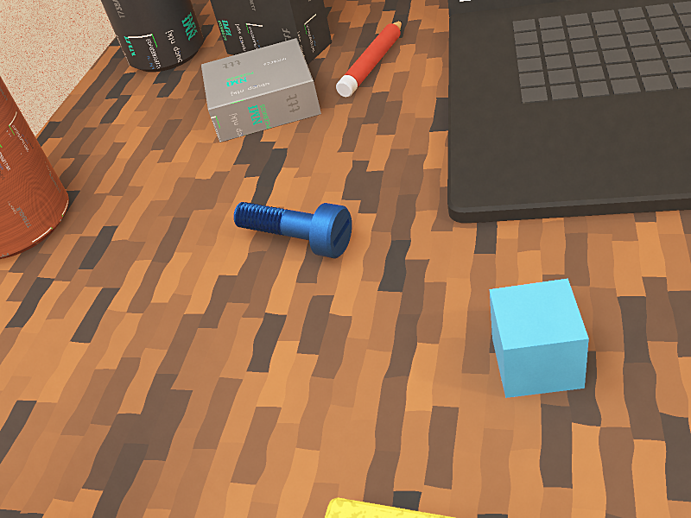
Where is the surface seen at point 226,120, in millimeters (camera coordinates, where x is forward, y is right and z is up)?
(515, -84, 99)

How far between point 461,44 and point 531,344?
1.005 ft

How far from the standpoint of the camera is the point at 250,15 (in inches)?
22.73

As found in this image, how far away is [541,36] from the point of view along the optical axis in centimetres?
52.9

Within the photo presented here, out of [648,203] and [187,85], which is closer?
[648,203]

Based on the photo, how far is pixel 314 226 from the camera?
40.0 centimetres

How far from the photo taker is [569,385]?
32.6cm

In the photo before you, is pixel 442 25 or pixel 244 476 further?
pixel 442 25

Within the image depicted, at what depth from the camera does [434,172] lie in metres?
0.458

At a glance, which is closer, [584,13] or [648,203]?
[648,203]

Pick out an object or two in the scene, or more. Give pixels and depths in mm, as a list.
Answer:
- cube (538, 338): 308 mm
- marker (368, 60): 550 mm

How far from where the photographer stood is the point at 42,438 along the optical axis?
0.362 metres

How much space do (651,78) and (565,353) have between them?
0.244 metres

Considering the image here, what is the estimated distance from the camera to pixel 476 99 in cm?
48.6

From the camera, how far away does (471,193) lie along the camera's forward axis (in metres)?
0.419

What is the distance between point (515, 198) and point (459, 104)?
0.105m

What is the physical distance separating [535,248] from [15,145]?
314mm

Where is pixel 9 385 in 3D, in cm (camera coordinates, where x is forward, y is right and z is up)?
(39.2, -18.2, -6.8)
